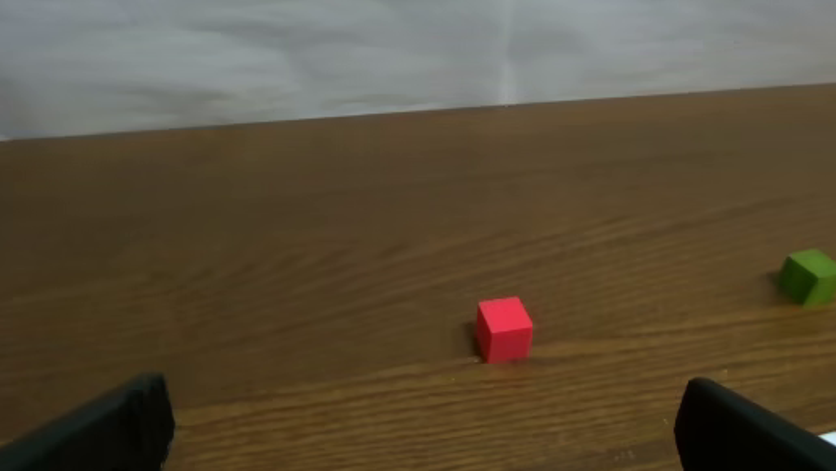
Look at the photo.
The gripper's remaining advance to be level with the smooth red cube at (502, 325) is 7 inches.
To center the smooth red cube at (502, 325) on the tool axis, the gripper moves 1 inch right and 5 inches down.
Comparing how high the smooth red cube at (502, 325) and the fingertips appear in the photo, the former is higher.
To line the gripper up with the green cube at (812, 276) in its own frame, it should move 10 inches right and 5 inches down.
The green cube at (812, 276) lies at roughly 14 inches from the camera.
